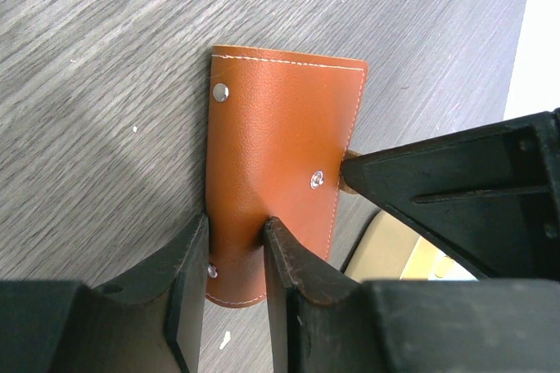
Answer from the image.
Measured at the fingertips, my distance to the brown card holder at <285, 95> is 2.2 inches.
Measured at the fingertips, my distance to the small round metal stud at <220, 92> is 2.2 inches.
